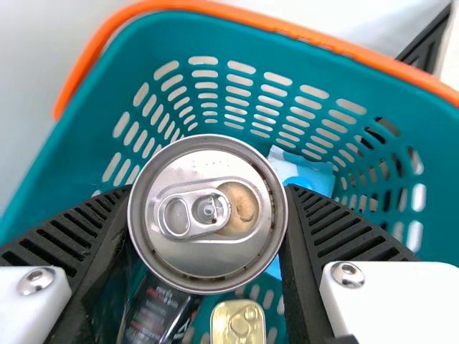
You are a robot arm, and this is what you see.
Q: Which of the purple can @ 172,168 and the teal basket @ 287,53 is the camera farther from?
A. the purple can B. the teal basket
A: B. the teal basket
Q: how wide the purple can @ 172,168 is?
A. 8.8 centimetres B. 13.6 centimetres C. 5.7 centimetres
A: C. 5.7 centimetres
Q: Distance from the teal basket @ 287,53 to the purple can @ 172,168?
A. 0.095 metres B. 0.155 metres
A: B. 0.155 metres
